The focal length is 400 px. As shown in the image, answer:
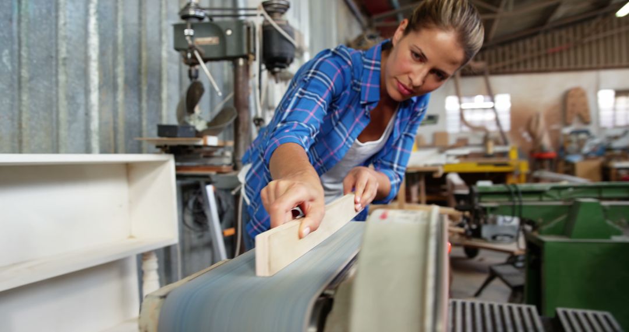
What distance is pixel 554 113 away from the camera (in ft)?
26.0

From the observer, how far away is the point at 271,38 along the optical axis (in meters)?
1.70

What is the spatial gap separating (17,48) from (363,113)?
1.11 meters

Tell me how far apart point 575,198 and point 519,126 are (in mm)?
6878

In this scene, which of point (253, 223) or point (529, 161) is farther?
point (529, 161)

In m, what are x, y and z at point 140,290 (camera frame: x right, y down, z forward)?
(-0.77, 0.55, 1.76)

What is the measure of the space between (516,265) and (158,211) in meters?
2.50

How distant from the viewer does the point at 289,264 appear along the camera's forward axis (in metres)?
0.53

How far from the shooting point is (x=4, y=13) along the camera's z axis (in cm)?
121

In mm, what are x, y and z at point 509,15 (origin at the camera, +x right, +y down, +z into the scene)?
(2931, -2265, 5980)

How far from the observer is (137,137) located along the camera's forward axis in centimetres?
177

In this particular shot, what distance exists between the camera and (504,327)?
0.69m

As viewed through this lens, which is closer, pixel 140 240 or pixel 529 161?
pixel 140 240

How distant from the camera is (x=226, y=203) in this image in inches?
92.7

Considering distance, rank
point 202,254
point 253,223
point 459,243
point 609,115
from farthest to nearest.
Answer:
point 609,115 > point 459,243 > point 202,254 > point 253,223

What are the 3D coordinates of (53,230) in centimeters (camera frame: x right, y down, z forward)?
(-83, 21, 127)

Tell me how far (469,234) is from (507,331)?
2.61 metres

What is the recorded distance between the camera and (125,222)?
1.54 meters

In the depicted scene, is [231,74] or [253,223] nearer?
[253,223]

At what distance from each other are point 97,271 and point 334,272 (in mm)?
1266

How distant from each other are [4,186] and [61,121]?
350 millimetres

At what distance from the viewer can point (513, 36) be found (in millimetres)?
8016

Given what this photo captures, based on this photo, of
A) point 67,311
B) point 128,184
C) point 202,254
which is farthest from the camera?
point 202,254
